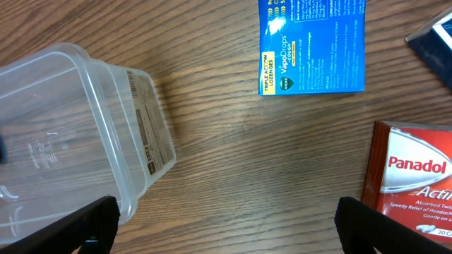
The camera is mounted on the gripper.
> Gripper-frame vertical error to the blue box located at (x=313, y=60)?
44 mm up.
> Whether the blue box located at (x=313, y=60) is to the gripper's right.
Yes.
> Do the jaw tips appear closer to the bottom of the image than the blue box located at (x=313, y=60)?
Yes.
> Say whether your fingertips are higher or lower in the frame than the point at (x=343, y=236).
Higher.
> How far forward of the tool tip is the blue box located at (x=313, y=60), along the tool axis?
Approximately 111 mm.
